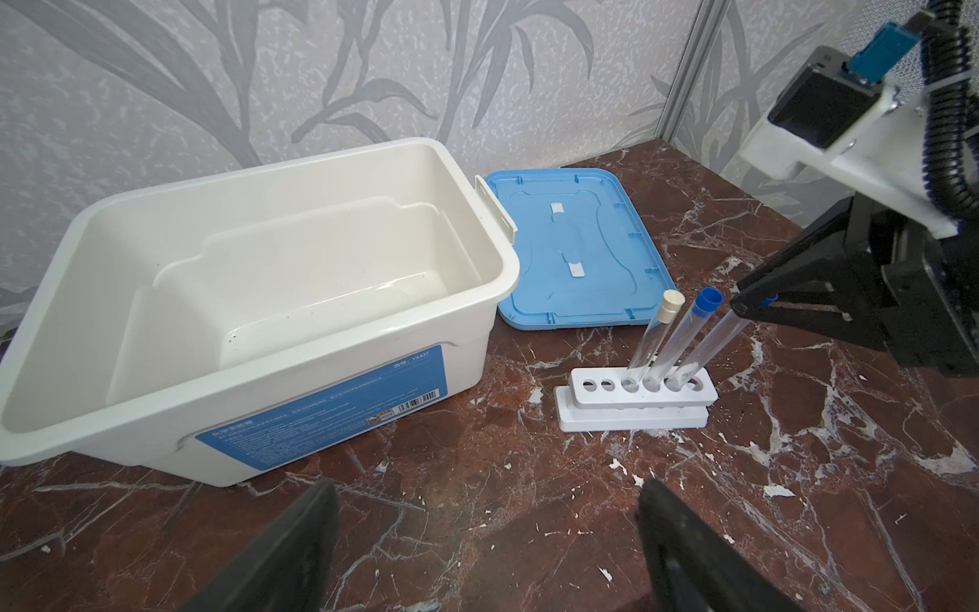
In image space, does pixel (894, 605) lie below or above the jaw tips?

Below

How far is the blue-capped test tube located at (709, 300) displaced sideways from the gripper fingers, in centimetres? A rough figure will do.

17 to the right

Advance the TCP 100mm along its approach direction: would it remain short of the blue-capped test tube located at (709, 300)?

Yes

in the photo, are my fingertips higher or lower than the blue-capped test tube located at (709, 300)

Lower

